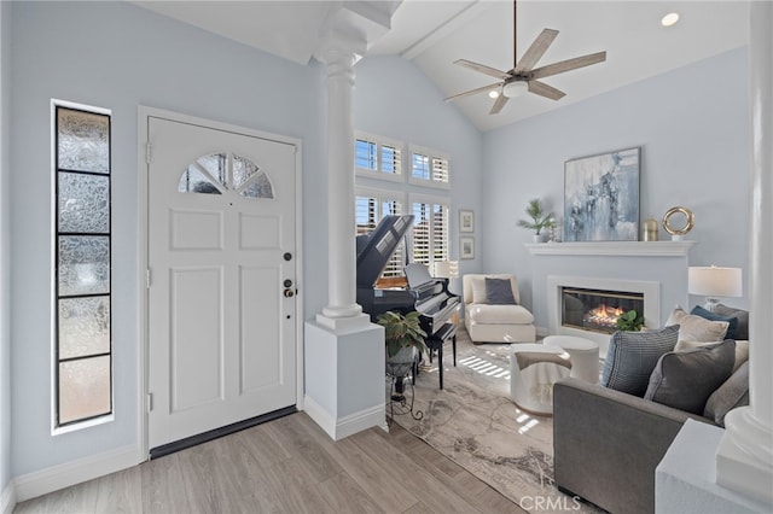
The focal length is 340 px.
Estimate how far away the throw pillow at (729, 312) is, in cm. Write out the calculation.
Edges: (734, 307), (735, 339)
True span ≈ 23.1 cm
Apparent span = sqrt((735 - 734)^2 + (339 - 307)^2) = 32 px
Distance = focal length * true span / apparent span = 340 * 23.1 / 32 = 245.4 cm
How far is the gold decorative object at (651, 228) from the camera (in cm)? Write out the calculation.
Edges: (651, 217), (650, 241)
True span ≈ 29.6 cm
Apparent span = sqrt((651 - 650)^2 + (241 - 217)^2) = 24 px
Distance = focal length * true span / apparent span = 340 * 29.6 / 24 = 419.3 cm
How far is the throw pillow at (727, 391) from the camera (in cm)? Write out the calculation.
Edges: (703, 416), (749, 370)
True span ≈ 27.2 cm
Apparent span = sqrt((749 - 703)^2 + (416 - 370)^2) = 65 px
Distance = focal length * true span / apparent span = 340 * 27.2 / 65 = 142.3 cm
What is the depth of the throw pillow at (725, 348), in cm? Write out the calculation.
Edges: (673, 352), (748, 354)
True span ≈ 39.2 cm
Apparent span = sqrt((748 - 673)^2 + (354 - 352)^2) = 75 px
Distance = focal length * true span / apparent span = 340 * 39.2 / 75 = 177.7 cm
